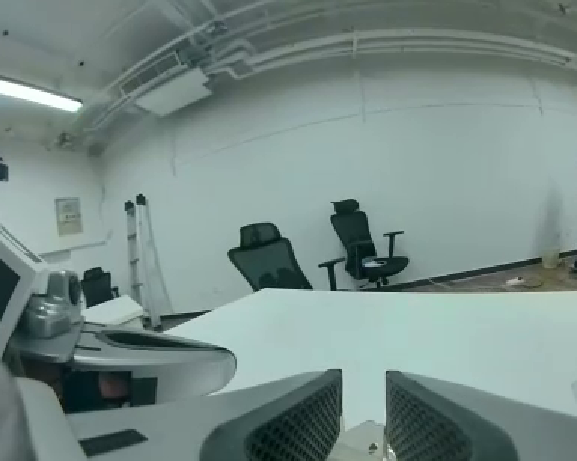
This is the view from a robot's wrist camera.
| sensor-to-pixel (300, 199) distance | 2.64 metres. |
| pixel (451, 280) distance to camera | 2.16 metres. |
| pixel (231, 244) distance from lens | 2.92 metres. |
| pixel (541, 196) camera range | 1.72 metres. |
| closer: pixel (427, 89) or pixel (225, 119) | Pixel (427, 89). |
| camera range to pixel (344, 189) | 2.49 metres. |
